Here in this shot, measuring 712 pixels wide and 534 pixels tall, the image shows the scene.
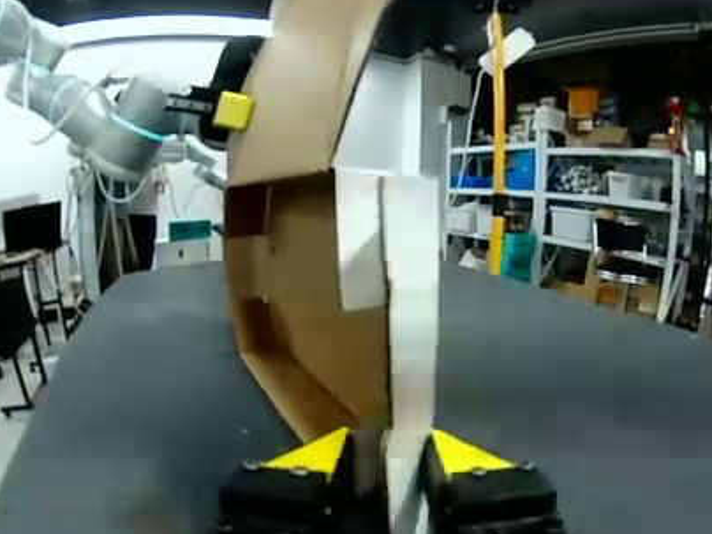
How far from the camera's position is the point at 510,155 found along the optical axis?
3038 millimetres

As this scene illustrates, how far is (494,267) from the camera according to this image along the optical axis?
1198mm

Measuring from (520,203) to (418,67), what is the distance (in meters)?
1.834

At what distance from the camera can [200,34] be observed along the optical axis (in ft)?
8.525

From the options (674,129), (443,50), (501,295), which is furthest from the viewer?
(443,50)

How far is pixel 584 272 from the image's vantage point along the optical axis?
2.598 metres

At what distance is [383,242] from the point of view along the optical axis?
109 mm

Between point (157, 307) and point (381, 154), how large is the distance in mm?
3555

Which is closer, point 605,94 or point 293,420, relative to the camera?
point 293,420

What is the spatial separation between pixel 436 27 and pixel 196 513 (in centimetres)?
431.9

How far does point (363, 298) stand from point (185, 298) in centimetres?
45.1

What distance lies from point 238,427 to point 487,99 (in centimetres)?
420.9

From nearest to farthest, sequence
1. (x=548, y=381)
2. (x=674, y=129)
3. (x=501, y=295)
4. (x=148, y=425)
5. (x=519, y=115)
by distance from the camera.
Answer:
1. (x=148, y=425)
2. (x=548, y=381)
3. (x=501, y=295)
4. (x=674, y=129)
5. (x=519, y=115)

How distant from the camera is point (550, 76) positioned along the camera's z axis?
2952mm

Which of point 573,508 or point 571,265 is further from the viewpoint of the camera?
point 571,265

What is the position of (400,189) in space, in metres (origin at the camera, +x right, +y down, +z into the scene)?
(0.013, -0.024, 0.110)

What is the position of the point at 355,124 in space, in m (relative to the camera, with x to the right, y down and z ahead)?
(-0.026, -1.442, 3.539)

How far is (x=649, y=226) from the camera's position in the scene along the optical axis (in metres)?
1.998

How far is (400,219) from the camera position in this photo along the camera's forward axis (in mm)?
110

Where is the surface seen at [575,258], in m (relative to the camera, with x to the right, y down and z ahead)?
(1.801, -0.096, 2.666)

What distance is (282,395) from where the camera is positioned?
0.765 ft

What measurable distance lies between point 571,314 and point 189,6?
376.1cm

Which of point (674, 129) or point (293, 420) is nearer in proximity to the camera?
point (293, 420)
